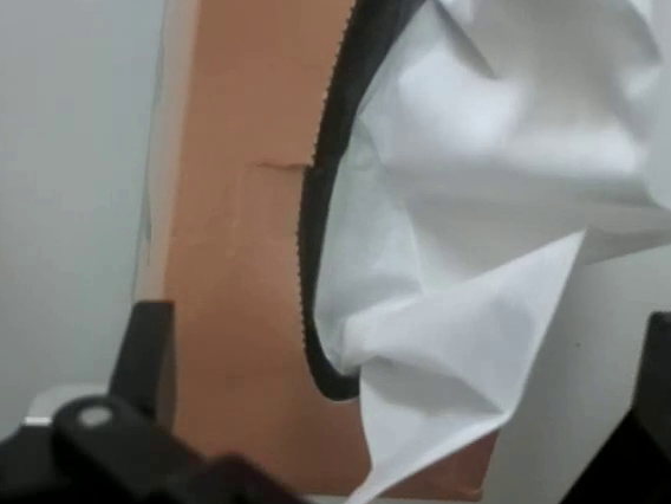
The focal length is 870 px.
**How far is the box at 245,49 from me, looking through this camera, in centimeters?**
21.8 centimeters

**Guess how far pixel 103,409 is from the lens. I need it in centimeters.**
11.4 centimeters

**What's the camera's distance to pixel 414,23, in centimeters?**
22.7 centimeters

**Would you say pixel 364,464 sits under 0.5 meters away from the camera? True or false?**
true

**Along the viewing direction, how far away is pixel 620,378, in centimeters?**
46.0 centimeters

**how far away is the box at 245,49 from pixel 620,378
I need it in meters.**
0.316 meters

